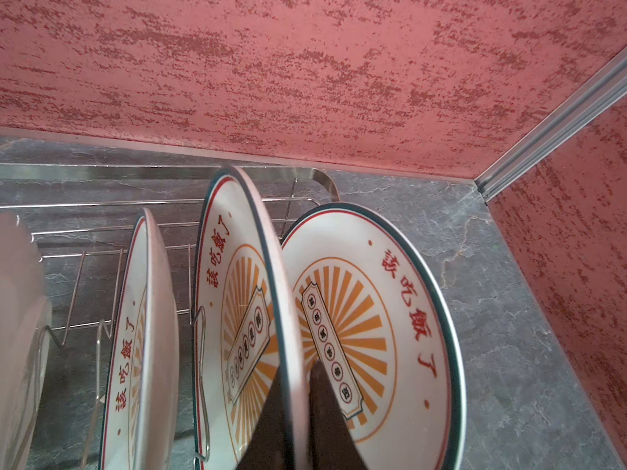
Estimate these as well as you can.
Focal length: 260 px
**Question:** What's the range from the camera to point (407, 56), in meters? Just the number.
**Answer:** 0.308

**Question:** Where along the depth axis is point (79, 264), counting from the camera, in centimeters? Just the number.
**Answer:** 24.2

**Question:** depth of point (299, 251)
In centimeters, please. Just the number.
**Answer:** 22.0

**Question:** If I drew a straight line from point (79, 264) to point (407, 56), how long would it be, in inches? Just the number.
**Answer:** 16.0

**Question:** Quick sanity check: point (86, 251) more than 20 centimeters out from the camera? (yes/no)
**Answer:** Yes.

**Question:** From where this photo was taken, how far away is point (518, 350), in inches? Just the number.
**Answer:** 13.9

